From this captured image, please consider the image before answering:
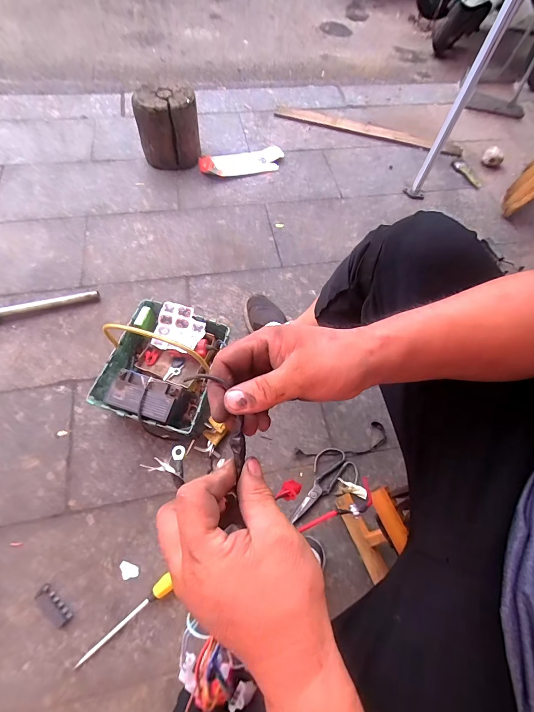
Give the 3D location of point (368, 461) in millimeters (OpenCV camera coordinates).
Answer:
(243, 252, 763)

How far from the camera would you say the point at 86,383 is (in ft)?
2.623

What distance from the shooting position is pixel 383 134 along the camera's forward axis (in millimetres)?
1479

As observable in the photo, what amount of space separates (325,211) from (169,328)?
0.757m

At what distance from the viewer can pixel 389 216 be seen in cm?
119.0

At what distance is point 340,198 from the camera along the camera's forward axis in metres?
1.234

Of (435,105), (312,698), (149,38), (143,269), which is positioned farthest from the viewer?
(149,38)

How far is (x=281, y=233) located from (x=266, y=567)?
3.471 ft

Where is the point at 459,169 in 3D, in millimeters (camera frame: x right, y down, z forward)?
(866, -837, 1426)

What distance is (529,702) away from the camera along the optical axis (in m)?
0.253

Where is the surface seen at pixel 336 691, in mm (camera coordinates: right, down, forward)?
(39, 190, 180)

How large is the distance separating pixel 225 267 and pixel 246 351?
2.601 ft

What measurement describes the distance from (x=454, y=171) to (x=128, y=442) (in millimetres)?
1681

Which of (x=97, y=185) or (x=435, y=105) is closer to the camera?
(x=97, y=185)

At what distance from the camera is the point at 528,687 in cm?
25.7

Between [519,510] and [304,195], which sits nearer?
[519,510]

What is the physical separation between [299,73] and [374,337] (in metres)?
2.572

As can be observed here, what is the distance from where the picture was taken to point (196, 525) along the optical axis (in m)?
0.201

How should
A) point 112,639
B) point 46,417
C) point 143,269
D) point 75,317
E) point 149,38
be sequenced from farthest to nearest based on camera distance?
1. point 149,38
2. point 143,269
3. point 75,317
4. point 46,417
5. point 112,639

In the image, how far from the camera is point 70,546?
25.43 inches

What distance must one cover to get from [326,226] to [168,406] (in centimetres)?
85.0

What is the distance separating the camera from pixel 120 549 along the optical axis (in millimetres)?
651

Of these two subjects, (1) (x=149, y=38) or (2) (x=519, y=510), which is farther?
(1) (x=149, y=38)
